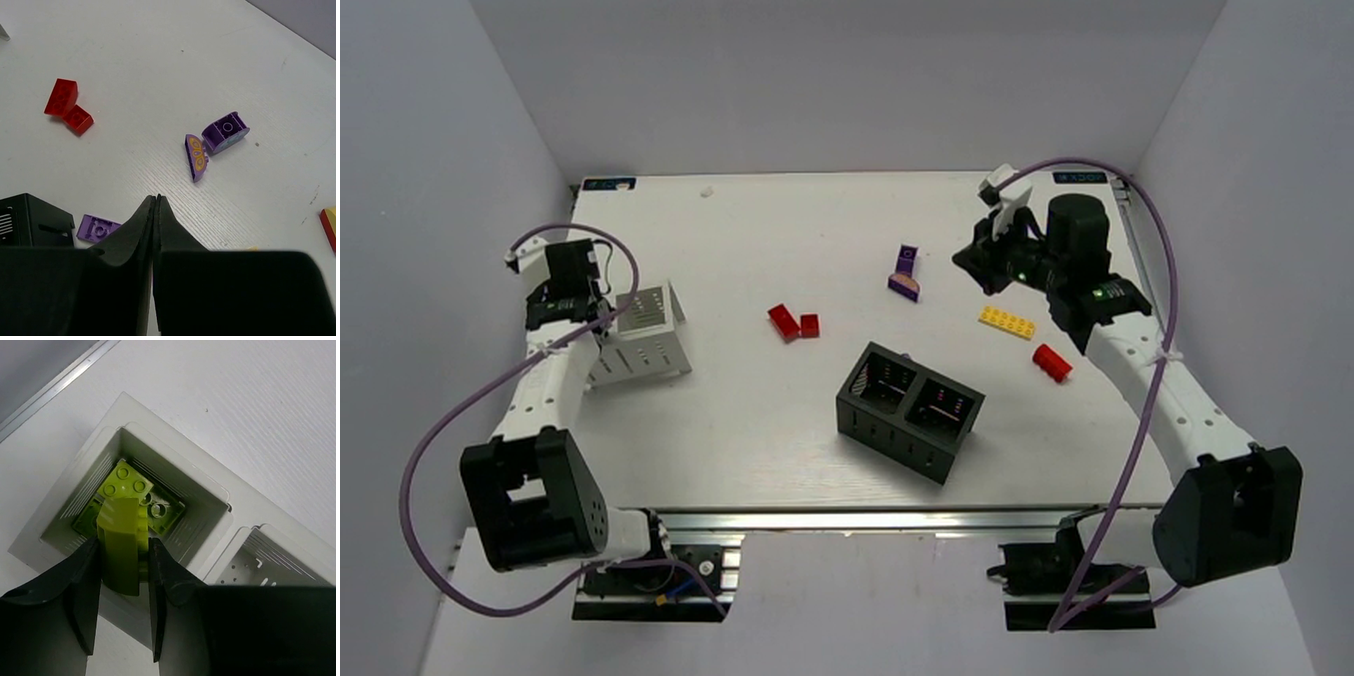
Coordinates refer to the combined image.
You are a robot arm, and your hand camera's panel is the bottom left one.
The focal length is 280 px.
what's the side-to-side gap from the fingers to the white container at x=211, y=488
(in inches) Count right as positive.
1.8
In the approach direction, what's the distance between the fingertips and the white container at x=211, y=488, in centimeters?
2.4
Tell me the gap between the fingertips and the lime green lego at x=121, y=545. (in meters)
0.025
